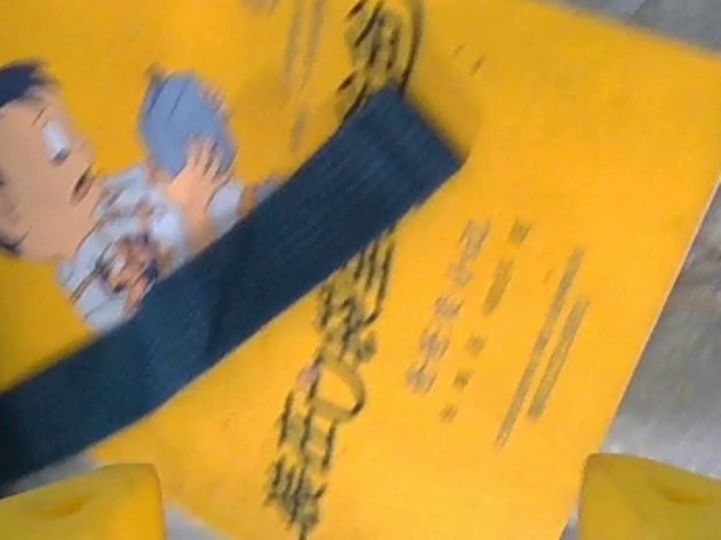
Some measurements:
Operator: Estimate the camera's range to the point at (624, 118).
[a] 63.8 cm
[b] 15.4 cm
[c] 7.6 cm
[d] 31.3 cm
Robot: b
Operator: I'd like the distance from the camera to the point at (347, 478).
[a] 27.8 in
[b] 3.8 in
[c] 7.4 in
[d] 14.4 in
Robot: c
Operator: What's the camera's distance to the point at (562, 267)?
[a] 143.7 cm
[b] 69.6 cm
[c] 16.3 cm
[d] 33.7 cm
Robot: c
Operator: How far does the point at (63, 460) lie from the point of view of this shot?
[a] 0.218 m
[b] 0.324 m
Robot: a
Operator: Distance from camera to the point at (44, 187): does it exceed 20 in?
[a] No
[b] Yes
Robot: a
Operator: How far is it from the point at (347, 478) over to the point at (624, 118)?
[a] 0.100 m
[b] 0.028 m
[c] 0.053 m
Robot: a
